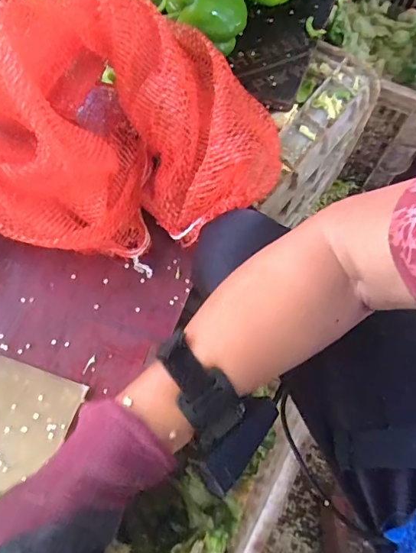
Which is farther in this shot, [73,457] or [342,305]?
[342,305]

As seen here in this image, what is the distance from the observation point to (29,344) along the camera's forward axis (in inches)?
16.59

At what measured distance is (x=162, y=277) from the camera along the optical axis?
45.2 centimetres

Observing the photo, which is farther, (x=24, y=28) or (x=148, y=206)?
(x=148, y=206)

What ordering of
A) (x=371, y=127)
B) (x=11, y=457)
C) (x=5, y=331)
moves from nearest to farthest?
(x=11, y=457) → (x=5, y=331) → (x=371, y=127)

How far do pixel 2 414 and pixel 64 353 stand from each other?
7.4 centimetres

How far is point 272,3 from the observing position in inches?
22.20

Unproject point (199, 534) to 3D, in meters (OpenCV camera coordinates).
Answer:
(-0.010, 0.259, 0.459)

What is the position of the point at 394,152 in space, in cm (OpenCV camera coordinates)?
(33.3, -22.4, 77.8)

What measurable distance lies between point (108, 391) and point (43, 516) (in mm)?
166

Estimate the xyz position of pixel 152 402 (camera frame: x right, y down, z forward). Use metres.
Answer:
(-0.036, 0.079, 0.279)

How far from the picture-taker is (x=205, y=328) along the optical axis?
0.953 ft

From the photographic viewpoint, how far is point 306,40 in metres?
0.563

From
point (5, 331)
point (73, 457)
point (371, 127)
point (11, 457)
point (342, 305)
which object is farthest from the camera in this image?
point (371, 127)

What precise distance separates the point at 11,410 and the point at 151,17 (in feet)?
1.305

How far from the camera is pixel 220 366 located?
283 mm

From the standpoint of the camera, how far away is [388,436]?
35.7cm

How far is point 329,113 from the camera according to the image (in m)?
0.567

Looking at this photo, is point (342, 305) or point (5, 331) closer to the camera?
point (342, 305)

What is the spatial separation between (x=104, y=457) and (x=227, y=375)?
8.8 centimetres

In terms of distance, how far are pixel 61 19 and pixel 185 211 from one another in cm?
20.6

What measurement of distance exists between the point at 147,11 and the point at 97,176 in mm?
173

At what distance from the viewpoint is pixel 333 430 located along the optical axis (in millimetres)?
364
